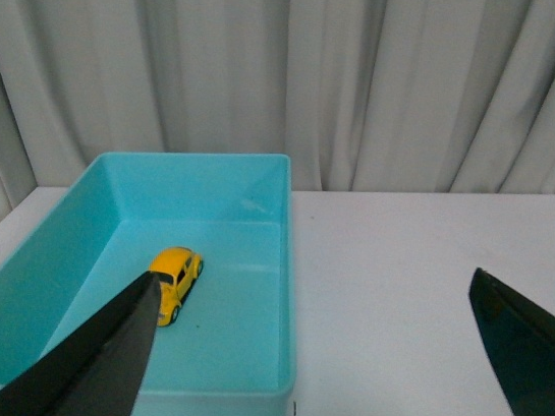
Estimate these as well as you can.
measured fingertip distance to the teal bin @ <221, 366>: 28.5 cm.
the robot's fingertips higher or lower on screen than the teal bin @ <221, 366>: Higher.
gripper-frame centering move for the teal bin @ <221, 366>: Left: 5.2 cm, down: 23.8 cm.
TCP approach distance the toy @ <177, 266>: 22.0 cm.
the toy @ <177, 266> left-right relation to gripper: Left.
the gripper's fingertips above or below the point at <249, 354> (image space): Above.
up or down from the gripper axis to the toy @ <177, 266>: Down.
